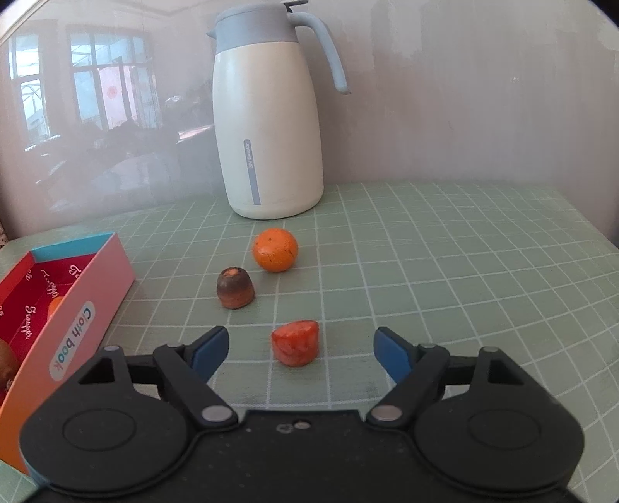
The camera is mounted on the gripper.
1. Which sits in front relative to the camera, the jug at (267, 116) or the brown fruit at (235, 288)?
The brown fruit.
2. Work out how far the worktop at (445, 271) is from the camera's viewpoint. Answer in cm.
24.0 cm.
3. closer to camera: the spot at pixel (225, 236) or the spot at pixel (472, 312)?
The spot at pixel (472, 312).
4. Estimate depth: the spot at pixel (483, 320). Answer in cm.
18.7 cm.
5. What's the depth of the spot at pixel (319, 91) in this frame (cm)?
36.4 cm.
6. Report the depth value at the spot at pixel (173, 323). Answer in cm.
22.0 cm.
